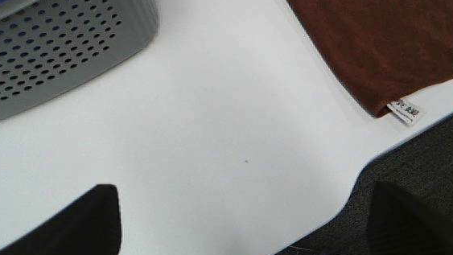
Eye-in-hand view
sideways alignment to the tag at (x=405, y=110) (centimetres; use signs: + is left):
-14.5
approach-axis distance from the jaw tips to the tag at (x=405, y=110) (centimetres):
22.3
